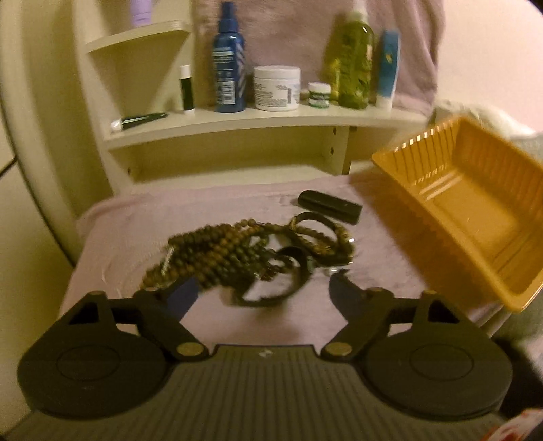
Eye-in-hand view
1. Please tell me the depth of the cream shelf at column 265, row 122 as seen from the camera. Report lengths in centimetres. Roughly is fine. Don't use digits.
Twenty-nine centimetres.
2. Checking: how far is pixel column 389, row 283 from my camera right now in centimetres? Roughly is fine. Don't use digits.
Twenty-one centimetres.
3. is there a small black case here
Yes.
4. Where in the image can you see a yellow ribbed tray?
column 475, row 210
5. Which is nearer to the camera, would you say: pixel column 111, row 70 or pixel column 355, row 355?
Pixel column 355, row 355.
6. Tell me how far into the scene the tube at column 389, row 68 sits, measured from the camera. Report lengths in centimetres. Roughly is fine. Don't use digits.
Thirty-two centimetres.
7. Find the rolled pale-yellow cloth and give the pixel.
Not in the image.
